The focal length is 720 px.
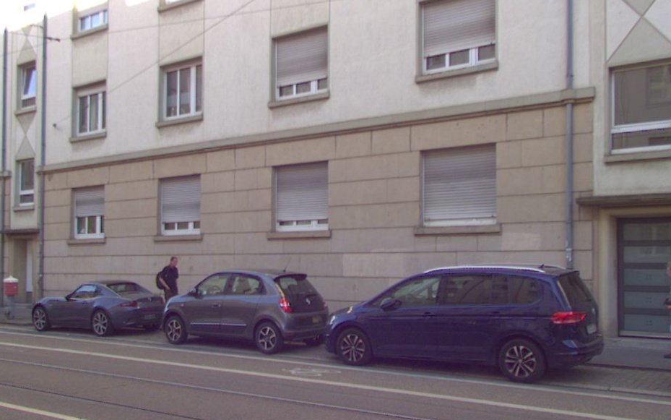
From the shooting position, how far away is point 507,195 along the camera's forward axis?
14.8 m

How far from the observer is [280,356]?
1312 centimetres

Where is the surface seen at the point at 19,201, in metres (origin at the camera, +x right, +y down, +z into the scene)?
(-11.20, -0.32, 24.71)

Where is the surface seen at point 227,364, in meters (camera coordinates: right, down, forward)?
(-1.76, 2.45, 11.54)

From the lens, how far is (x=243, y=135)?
18.8m

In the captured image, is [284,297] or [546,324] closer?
[546,324]

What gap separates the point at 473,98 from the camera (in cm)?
1541

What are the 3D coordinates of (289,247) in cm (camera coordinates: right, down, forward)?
(-117, 91, 1774)

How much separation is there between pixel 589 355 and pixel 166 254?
42.2ft

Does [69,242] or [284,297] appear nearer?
[284,297]

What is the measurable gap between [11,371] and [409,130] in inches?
380

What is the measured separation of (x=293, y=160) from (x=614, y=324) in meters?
8.08

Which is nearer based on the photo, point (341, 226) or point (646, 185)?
point (646, 185)

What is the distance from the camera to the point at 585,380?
10.6m

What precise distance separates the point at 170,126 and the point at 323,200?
18.4 feet

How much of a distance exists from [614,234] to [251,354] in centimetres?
711

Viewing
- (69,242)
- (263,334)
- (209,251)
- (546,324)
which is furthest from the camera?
(69,242)

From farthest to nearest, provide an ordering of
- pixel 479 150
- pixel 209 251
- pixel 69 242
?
pixel 69 242
pixel 209 251
pixel 479 150

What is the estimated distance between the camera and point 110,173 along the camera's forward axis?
21.6 m

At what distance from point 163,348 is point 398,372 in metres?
5.51

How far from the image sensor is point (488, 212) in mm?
15272

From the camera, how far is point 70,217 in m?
22.7

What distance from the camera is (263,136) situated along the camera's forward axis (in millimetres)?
18283
